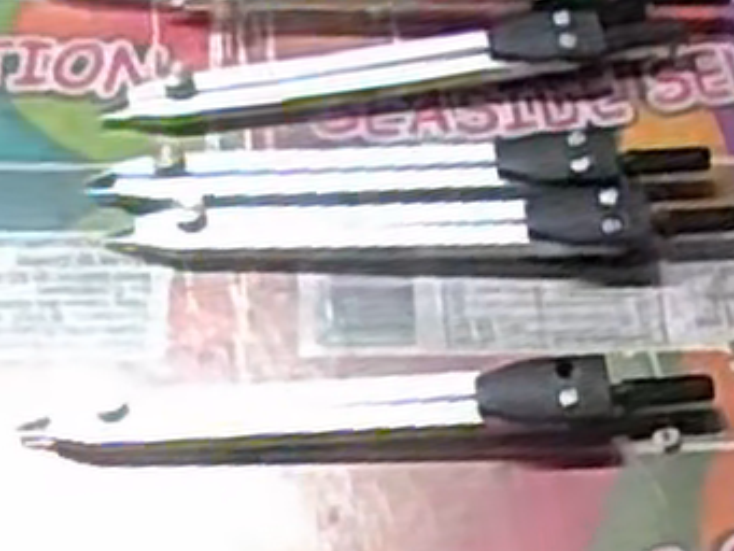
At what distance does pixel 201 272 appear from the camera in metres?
0.307

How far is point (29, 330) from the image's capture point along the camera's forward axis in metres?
0.298

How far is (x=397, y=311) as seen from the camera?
0.990 feet

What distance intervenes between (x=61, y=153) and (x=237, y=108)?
36mm

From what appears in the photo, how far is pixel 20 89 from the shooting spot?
336 mm

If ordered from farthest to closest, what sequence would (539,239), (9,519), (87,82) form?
(87,82) → (539,239) → (9,519)

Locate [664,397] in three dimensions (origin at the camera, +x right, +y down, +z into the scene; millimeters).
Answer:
(52, 21, 283)

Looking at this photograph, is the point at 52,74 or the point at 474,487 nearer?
the point at 474,487

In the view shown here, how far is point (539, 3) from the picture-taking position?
338 millimetres

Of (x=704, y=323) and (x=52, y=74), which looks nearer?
(x=704, y=323)

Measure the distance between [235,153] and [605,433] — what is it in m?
0.092

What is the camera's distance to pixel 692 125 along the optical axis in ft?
1.082

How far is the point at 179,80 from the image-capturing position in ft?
1.082

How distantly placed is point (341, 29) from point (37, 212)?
0.076 metres

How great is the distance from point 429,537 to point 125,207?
89 millimetres

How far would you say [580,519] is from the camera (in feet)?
0.899

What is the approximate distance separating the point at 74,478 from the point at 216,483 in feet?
0.079

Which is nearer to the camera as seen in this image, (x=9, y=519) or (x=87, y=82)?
(x=9, y=519)

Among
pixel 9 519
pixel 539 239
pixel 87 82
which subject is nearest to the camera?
pixel 9 519

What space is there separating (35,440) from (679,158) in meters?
0.132

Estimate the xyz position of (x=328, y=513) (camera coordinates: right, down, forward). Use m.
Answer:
(-0.006, 0.040, 0.276)

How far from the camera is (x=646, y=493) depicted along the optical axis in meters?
0.277

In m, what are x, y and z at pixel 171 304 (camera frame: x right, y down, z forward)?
(-0.035, 0.005, 0.302)
